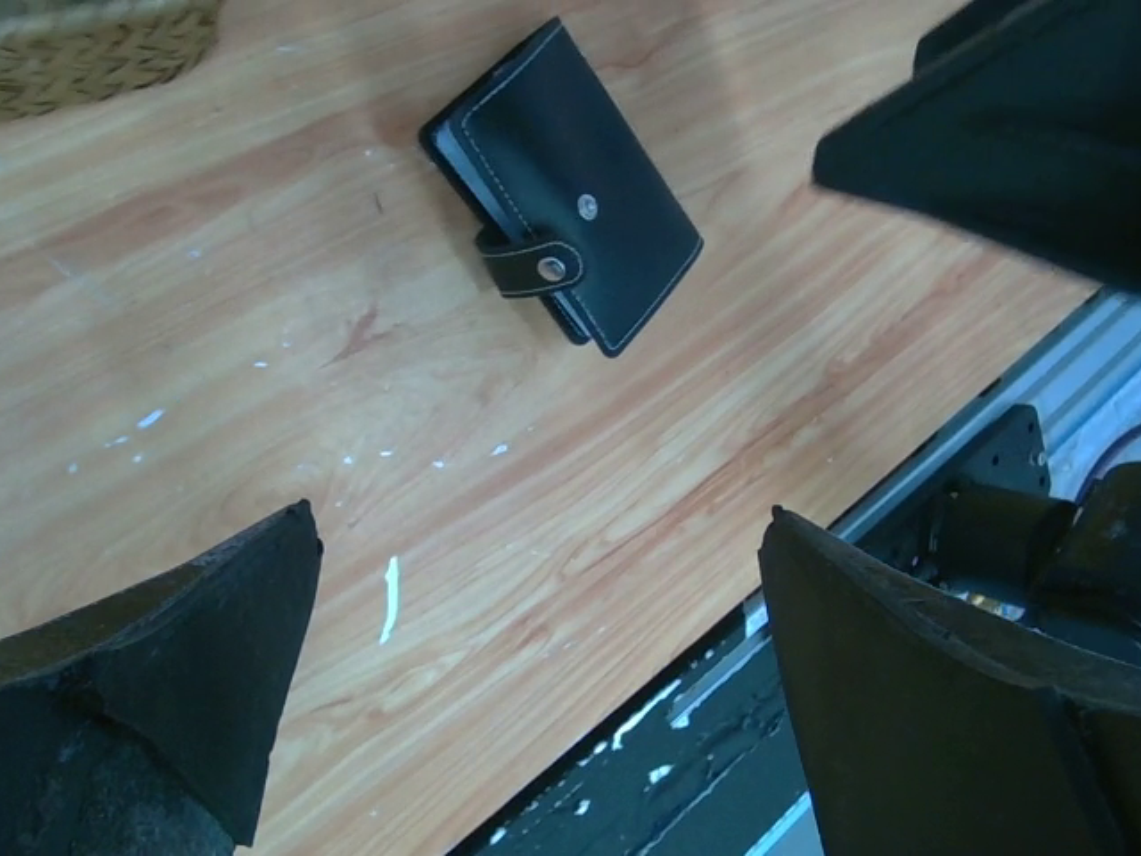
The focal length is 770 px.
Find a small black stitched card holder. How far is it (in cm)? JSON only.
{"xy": [564, 188], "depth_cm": 27.4}
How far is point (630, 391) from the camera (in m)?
0.335
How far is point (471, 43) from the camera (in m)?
0.282
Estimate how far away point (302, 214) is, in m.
0.260
